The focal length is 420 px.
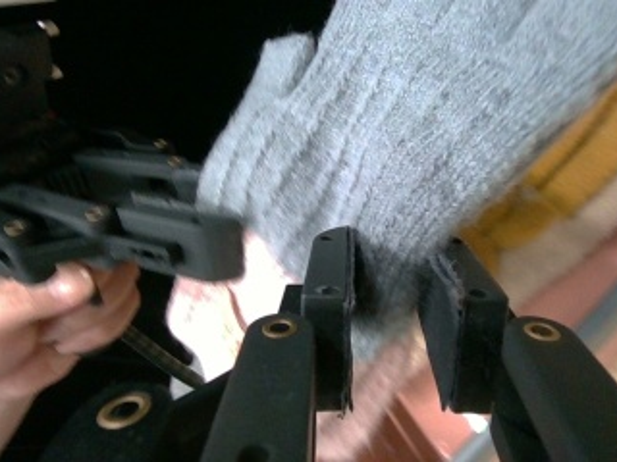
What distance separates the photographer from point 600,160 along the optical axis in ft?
0.55

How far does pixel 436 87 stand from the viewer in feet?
0.30

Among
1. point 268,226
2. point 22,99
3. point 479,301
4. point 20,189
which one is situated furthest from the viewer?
point 22,99

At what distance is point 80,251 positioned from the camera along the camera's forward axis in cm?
14.0

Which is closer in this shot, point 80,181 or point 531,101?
point 531,101

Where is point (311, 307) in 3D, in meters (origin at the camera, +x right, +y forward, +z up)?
(0.001, 0.073, -0.013)

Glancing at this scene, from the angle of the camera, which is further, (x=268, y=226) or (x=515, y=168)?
(x=268, y=226)

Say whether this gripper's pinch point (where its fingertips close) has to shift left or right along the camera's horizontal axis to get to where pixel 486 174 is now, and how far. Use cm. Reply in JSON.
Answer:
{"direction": "right", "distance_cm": 1.8}

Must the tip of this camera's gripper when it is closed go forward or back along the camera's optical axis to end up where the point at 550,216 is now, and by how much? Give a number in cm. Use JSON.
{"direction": "forward", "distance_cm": 6.0}

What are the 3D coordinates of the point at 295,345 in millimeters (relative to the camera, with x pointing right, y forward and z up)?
(-2, 64, -17)

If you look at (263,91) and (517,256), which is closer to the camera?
(263,91)

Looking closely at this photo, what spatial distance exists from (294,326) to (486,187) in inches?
1.94

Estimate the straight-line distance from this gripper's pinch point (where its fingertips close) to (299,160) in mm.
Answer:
33

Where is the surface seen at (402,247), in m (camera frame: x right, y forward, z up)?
(0.021, 0.092, -0.004)

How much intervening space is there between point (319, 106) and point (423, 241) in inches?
2.05

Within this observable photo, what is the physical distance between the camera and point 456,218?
0.285 feet

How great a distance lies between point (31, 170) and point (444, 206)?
6.31 inches

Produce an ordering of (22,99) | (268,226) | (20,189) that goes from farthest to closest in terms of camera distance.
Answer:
(22,99)
(20,189)
(268,226)

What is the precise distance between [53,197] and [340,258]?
11.7 centimetres

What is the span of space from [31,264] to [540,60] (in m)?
0.15

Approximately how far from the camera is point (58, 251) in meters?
0.14

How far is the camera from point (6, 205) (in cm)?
15.0

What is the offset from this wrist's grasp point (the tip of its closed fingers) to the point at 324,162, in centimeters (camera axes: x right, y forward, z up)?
(-1.4, 0.1, 2.5)

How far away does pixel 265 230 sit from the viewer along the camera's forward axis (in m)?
0.13

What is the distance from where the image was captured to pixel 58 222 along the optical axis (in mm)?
142

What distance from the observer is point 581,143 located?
0.571ft
